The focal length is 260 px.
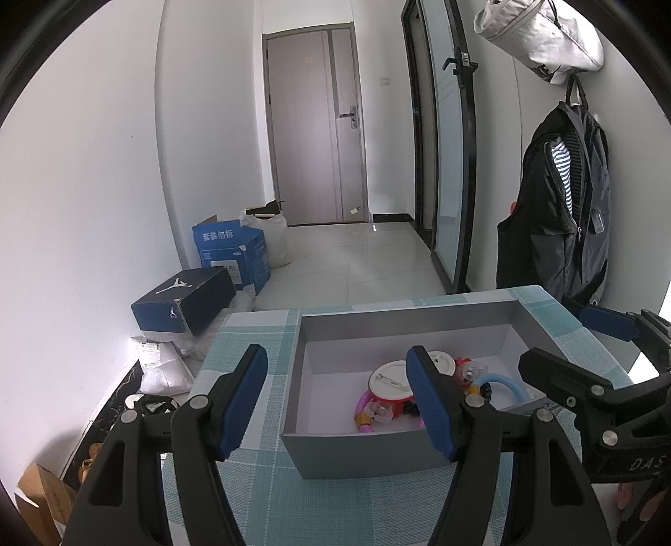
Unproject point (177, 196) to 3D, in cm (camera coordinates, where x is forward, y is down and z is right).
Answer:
(99.5, -42.4, -74.1)

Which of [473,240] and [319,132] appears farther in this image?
[319,132]

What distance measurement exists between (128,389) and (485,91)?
158.0 centimetres

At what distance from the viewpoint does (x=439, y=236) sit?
1.28 meters

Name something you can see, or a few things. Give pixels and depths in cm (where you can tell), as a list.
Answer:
- dark shoe box [185, 305]: 68.7 cm
- black backpack [562, 219]
- pink ring [365, 410]
- teal checked tablecloth [278, 340]: 25.4 cm
- blue carton [233, 254]: 112.4 cm
- grey open box [369, 456]: 11.0 cm

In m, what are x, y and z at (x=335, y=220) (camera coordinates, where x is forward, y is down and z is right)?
(2.324, -0.610, 0.003)

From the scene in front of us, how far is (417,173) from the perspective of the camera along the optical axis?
178.1 cm

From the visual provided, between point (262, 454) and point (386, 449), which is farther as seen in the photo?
point (262, 454)

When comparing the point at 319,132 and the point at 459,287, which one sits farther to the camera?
the point at 319,132

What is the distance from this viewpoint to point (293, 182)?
2188 mm

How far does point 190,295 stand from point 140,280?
28.0cm

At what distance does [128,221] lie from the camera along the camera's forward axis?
68.6 cm

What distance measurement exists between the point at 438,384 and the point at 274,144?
242.1cm

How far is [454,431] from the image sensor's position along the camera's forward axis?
6.2cm

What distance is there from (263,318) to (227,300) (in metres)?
0.71

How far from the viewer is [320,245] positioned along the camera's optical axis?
1804 mm

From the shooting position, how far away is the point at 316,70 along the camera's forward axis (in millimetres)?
1677

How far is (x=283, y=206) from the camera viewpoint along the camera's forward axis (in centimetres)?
229.6
